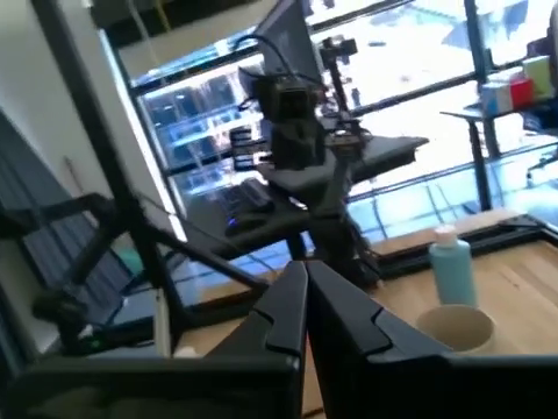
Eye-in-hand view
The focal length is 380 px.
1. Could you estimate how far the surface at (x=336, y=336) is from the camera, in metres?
Around 0.07m.
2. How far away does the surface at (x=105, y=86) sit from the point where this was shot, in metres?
Around 3.44m.
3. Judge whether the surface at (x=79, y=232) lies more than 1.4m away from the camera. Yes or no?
Yes.
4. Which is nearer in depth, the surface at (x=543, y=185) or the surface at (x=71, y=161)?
The surface at (x=543, y=185).
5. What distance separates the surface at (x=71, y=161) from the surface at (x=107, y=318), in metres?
Around 1.50m.
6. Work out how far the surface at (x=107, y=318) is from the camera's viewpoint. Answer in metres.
Around 3.08m.
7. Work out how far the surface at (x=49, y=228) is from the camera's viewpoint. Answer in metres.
Around 2.71m.
